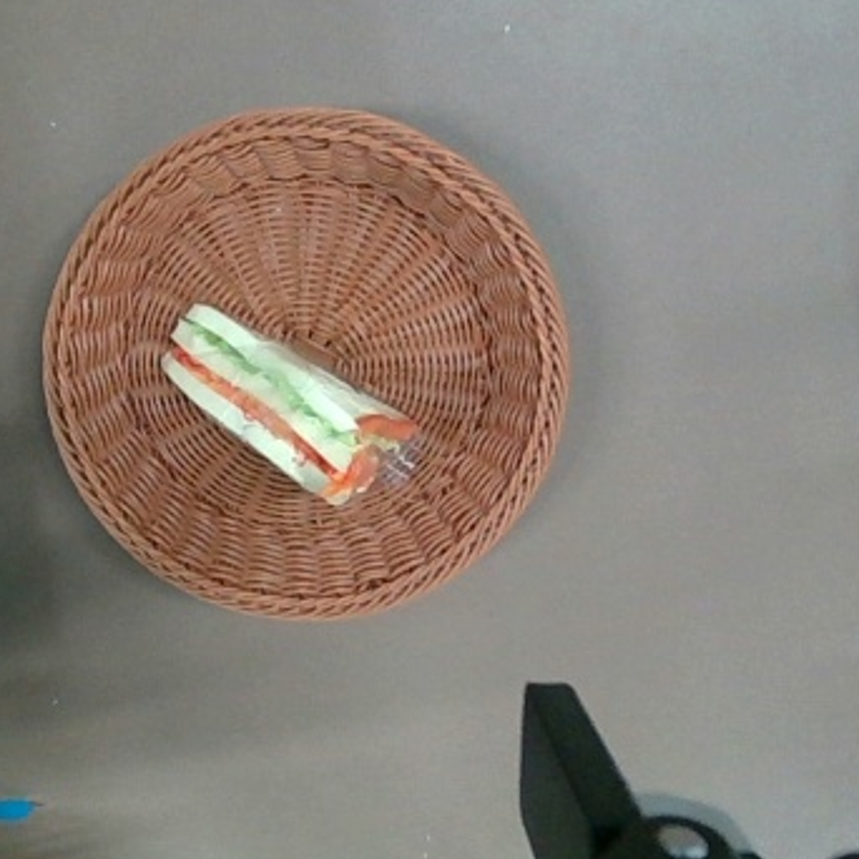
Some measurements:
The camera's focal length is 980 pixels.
**Would you mind estimating how wide the basket is? I need it in metres.**
About 0.292 m.

**Estimate how far from the lens the basket is. I need it in metres.**
The basket sits about 0.546 m away.

